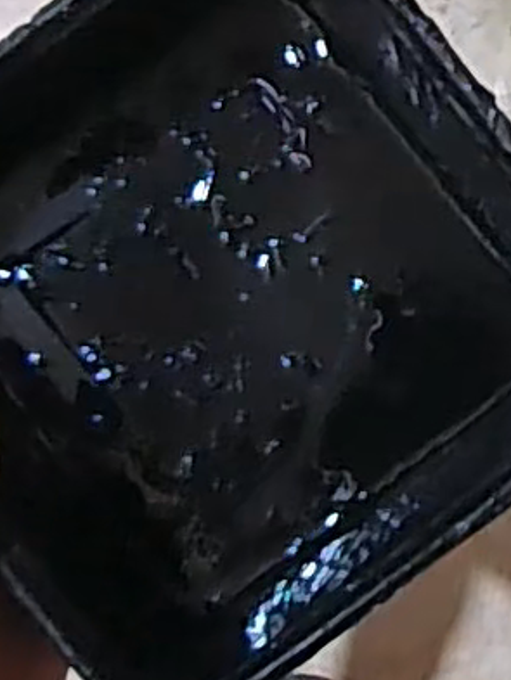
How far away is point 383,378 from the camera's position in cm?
39.1

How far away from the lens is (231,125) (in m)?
0.39

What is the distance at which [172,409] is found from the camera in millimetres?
396

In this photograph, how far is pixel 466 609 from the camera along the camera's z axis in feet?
2.14

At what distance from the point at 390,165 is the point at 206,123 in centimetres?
6.7

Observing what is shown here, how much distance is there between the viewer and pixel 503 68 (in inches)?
25.59

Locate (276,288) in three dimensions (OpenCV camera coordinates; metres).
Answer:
(0.007, -0.019, 0.392)

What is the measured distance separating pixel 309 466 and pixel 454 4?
0.37 m

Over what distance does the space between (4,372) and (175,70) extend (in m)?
0.12

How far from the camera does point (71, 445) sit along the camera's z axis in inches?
15.50

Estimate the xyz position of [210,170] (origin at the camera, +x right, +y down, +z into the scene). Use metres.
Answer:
(-0.016, -0.061, 0.394)

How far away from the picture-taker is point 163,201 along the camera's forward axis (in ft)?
1.30

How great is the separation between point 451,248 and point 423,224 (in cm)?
1.3

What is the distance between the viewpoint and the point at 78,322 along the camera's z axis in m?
0.40

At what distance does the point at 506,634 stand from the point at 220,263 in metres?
0.36

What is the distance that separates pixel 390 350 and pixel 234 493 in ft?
0.24

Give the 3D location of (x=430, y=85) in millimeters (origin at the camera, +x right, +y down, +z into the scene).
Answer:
(53, -77, 333)

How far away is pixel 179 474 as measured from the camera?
15.49 inches
